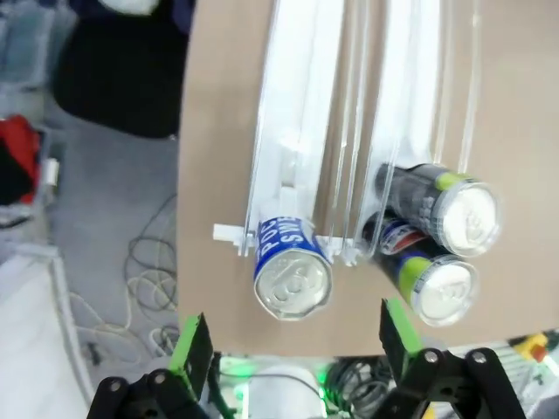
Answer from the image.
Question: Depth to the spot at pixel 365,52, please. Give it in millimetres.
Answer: 295

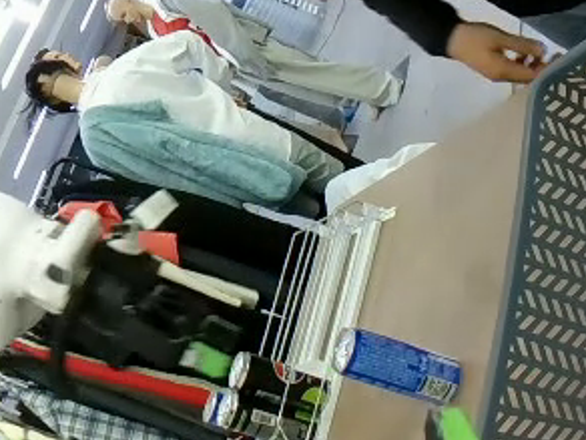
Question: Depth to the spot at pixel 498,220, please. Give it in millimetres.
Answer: 742

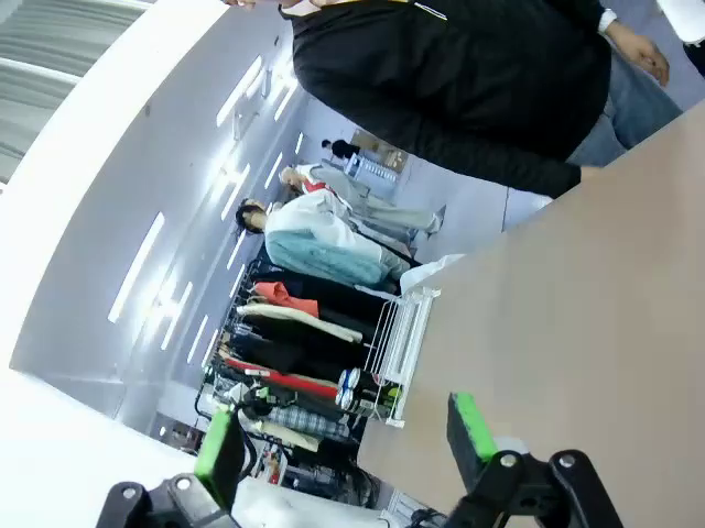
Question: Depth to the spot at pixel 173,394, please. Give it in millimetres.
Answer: 3903

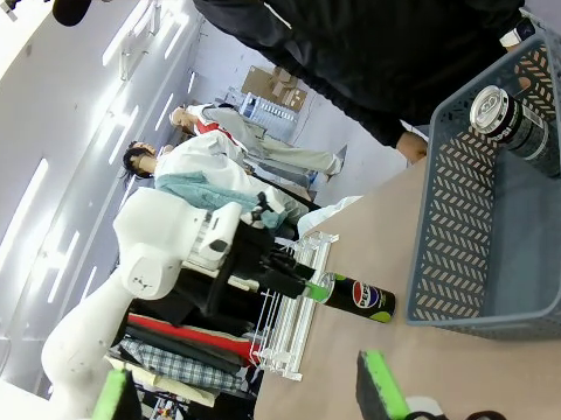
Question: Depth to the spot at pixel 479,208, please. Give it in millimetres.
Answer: 534

